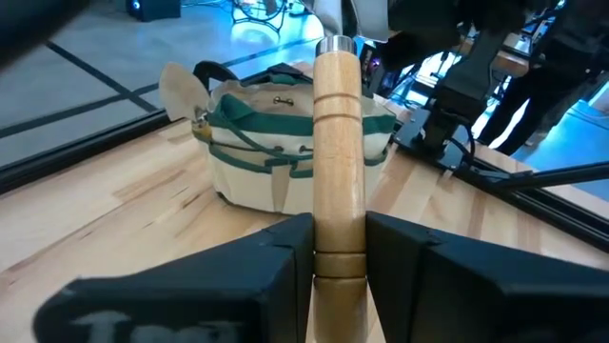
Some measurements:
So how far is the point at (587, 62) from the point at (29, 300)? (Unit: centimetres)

206.0

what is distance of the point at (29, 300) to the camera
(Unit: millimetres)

262

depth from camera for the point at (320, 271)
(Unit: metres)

0.095

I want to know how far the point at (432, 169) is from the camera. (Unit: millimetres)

565

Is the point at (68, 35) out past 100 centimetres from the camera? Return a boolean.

True

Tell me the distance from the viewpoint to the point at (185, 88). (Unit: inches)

11.7

